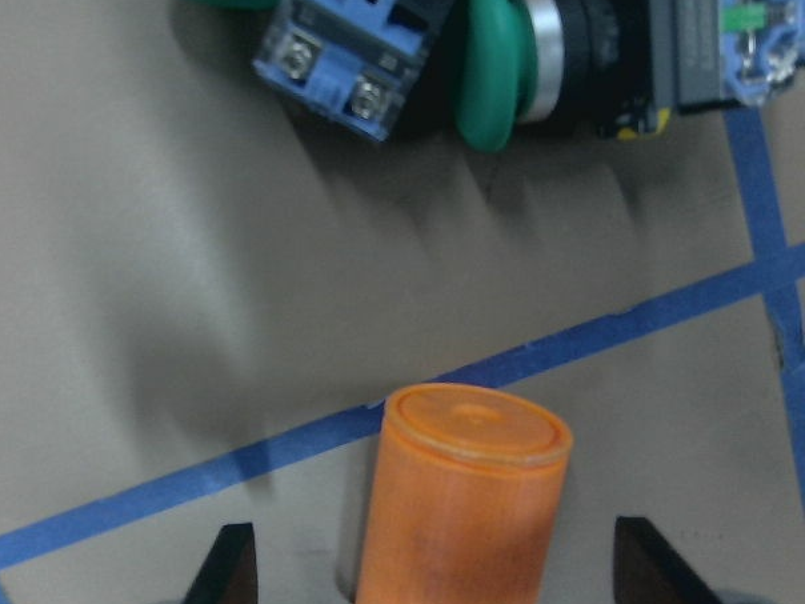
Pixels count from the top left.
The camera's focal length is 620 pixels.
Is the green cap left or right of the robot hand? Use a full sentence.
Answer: The lateral correction needed for the green cap is to the right.
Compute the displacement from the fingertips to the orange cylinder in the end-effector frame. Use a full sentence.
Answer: The fingertips will meet the orange cylinder after a gripper-frame move of 0.2 inches to the right, 0.6 inches up and 0.8 inches back.
